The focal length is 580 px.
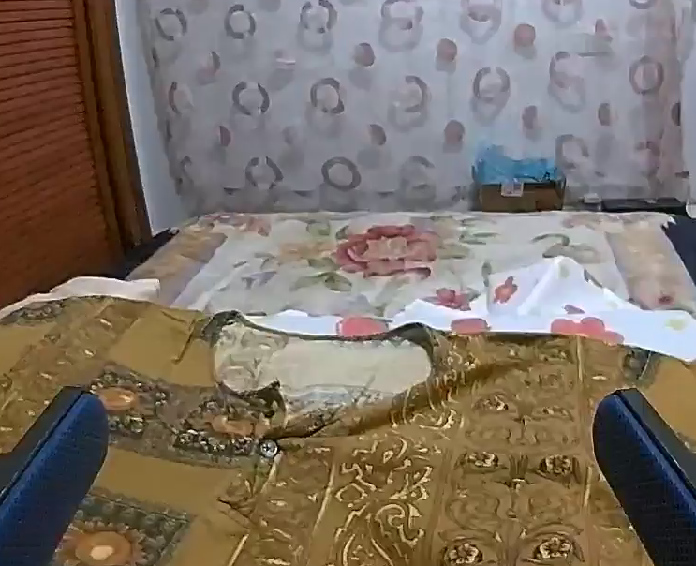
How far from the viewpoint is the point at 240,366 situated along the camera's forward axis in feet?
1.522

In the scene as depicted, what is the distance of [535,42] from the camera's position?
1.875 meters

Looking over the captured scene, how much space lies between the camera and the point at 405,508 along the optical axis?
29.9 cm

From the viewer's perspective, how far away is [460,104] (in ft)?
6.650

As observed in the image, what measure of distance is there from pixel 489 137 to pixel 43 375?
6.226 ft

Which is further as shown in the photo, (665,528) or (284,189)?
(284,189)

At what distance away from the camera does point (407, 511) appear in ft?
0.977

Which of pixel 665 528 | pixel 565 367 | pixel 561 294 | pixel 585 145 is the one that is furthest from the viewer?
pixel 585 145

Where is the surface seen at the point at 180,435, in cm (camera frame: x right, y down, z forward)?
(-11.5, 10.7, 38.3)

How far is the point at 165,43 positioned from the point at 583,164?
1.702 meters

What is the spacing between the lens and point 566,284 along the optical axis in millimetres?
839

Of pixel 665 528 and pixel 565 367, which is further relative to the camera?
pixel 565 367

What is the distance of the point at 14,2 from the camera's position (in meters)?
1.000

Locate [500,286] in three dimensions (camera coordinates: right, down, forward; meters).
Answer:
(0.255, 0.008, 0.956)

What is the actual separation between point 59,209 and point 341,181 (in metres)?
1.214

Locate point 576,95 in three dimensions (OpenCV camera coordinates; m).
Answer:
(0.826, -0.665, 1.912)

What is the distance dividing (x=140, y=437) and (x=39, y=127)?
1.041 meters

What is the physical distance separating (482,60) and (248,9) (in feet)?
2.968

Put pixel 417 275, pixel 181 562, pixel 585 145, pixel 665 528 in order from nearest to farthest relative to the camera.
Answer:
pixel 665 528 → pixel 181 562 → pixel 417 275 → pixel 585 145

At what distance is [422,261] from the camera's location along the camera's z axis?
50.47 inches

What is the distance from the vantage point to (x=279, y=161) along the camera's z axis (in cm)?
225.4

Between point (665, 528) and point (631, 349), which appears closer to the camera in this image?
point (665, 528)

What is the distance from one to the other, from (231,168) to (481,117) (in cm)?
101.1
